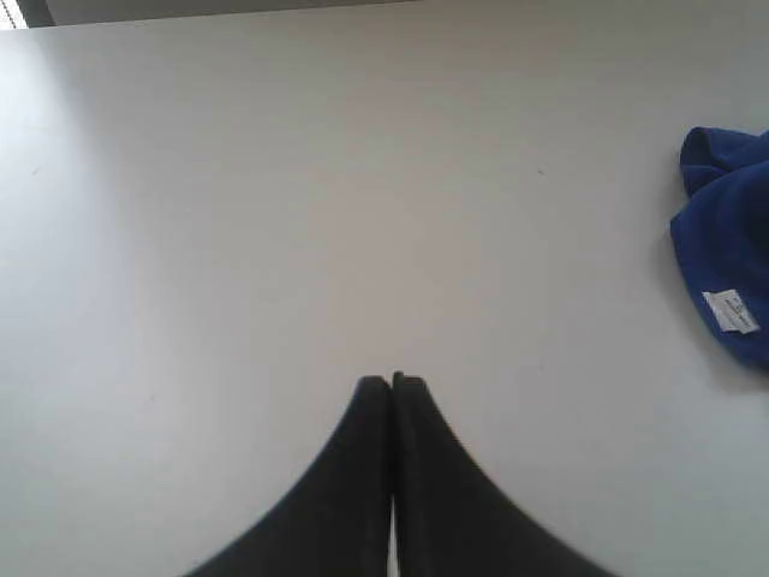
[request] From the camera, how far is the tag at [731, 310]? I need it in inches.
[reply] 11.5
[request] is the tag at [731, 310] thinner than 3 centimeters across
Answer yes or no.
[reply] Yes.
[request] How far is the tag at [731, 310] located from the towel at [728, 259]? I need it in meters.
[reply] 0.033
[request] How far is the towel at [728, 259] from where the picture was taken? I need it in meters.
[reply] 0.311
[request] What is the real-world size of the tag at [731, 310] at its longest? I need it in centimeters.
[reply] 2.5
